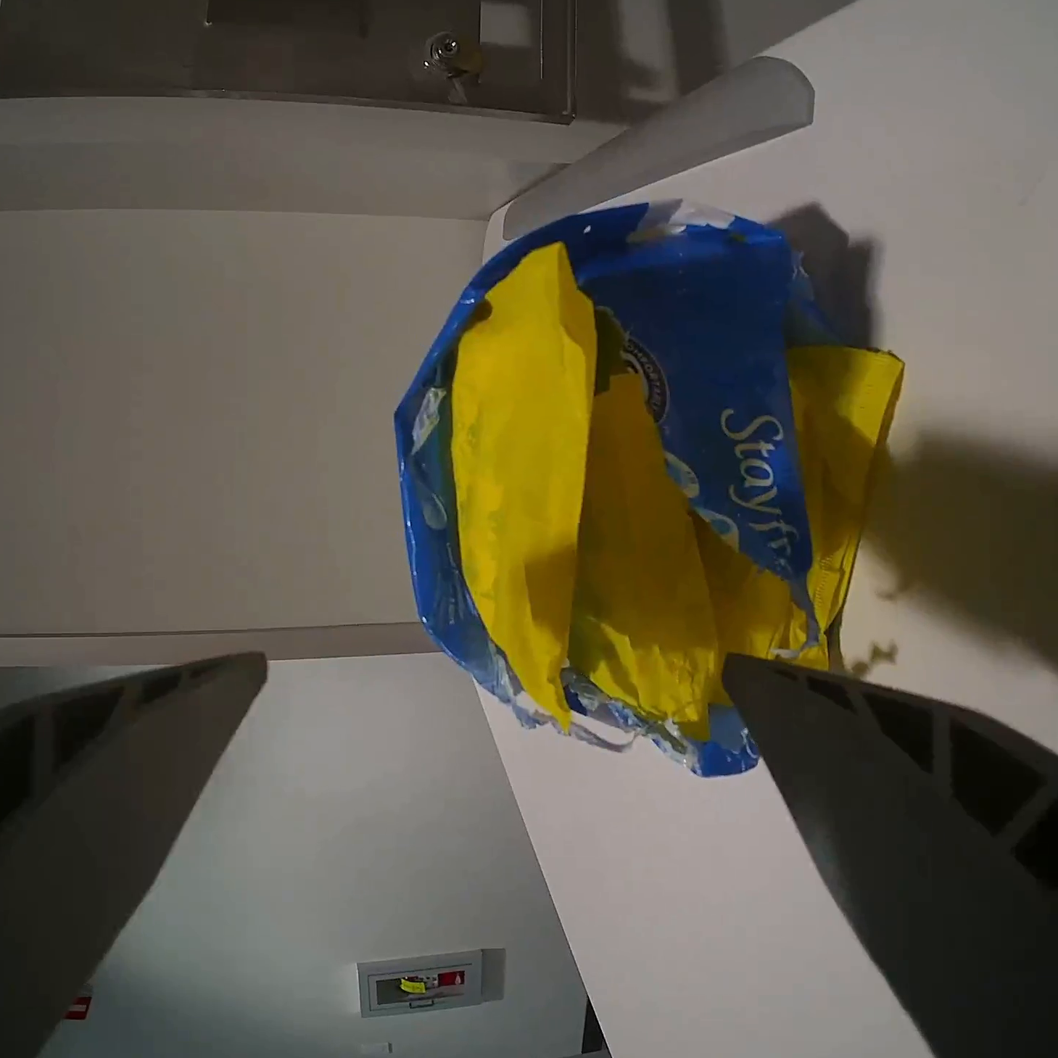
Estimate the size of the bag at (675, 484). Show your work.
Real size ≈ 12.7 cm
Edges: (395, 410), (860, 534)
Size in pixels = √((860 - 395)² + (534 - 410)²) = 481 px
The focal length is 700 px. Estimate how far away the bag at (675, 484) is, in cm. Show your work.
Depth = focal length × real size / size in pixels = 700 × 12.7 / 481 = 18.5 cm
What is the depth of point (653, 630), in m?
0.17
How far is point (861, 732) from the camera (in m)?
0.08
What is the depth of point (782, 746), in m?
0.09
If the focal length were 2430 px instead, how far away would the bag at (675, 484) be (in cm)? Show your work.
Depth = focal length × real size / size in pixels = 2430 × 12.7 / 481 = 64.2 cm
